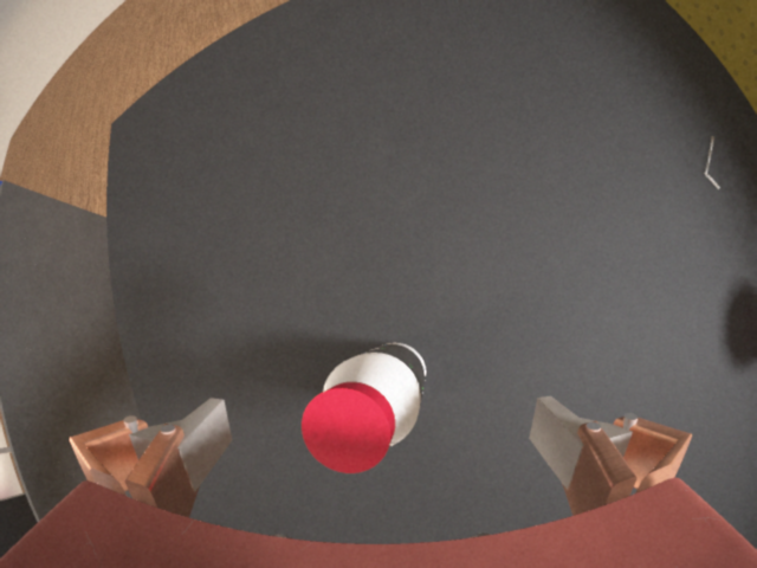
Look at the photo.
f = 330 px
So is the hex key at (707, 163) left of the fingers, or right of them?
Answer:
right
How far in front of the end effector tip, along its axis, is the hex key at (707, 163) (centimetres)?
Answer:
11.2 centimetres
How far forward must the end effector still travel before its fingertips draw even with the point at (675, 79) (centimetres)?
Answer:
14.2 centimetres
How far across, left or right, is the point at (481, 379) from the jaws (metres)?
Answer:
0.071 metres right
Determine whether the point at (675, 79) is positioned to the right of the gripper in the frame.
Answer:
yes
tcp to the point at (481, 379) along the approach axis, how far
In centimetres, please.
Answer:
11.2 centimetres
